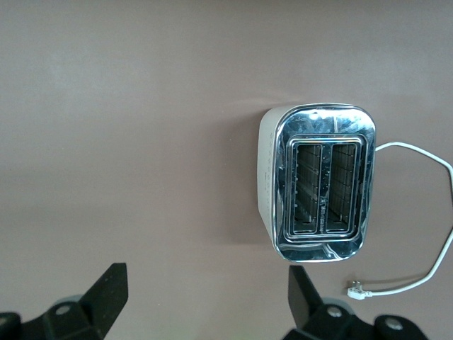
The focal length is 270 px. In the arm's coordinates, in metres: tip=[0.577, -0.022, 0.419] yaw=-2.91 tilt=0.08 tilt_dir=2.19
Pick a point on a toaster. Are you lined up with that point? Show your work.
Toaster: pixel (322, 184)
Spot straight below the gripper: (214, 161)
Gap right in the image ≈ 0.163 m
Gap up in the image ≈ -0.011 m
Image right, in the arm's axes = (cos(yaw), sin(yaw)) = (cos(-2.91), sin(-2.91)) = (-0.973, -0.230)
Image up, in the arm's axes = (-sin(yaw), cos(yaw)) = (0.230, -0.973)
Move = gap right · image right + gap up · image up = 0.163 · (-0.973, -0.230) + (-0.011) · (0.230, -0.973) = (-0.161, -0.027) m
Target = tip + move = (0.577, -0.022) + (-0.161, -0.027) = (0.416, -0.049) m
Distance to move = √((-0.161)² + (-0.027)²) = 0.163 m
Lined up (within 0.02 m)? 0.163 ≥ 0.02, so no
